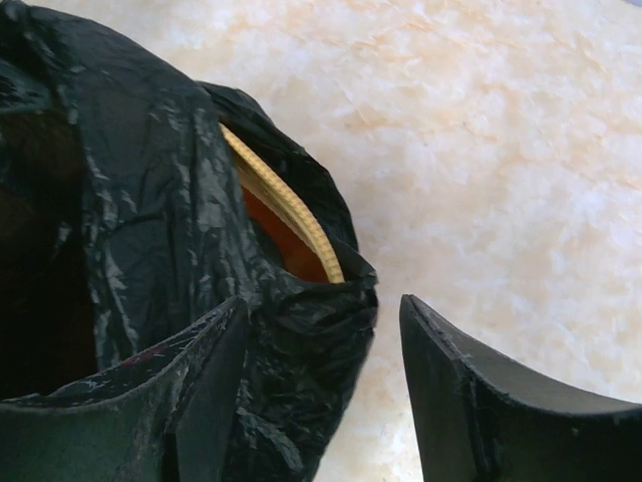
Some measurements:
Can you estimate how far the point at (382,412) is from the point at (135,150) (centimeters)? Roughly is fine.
36 centimeters
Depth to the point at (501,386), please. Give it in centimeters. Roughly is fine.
7 centimeters
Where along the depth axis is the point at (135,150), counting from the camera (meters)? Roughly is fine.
0.16 meters
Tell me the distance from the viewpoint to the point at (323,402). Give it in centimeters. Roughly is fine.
15 centimeters
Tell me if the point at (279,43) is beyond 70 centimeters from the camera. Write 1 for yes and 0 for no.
0
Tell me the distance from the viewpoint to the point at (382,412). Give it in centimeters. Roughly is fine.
42 centimeters
